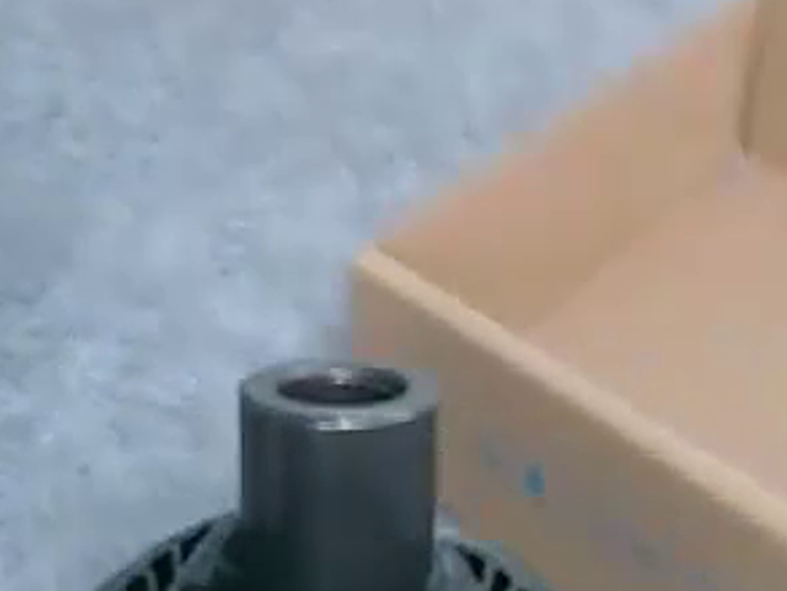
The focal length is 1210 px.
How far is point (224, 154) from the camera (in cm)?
34.4
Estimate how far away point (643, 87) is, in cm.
27.3
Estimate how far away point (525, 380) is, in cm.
19.8
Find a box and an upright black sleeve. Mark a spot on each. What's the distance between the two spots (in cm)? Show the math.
Box: pixel (589, 423), depth: about 19.2 cm
Upright black sleeve: pixel (337, 530), depth: about 10.5 cm
Difference across the image: about 3.5 cm
Depth difference = 19.2 - 10.5 = 8.7 cm
Total distance = sqrt(difference across the image^2 + depth difference^2) = sqrt(3.5^2 + 8.7^2) = 9.4 cm
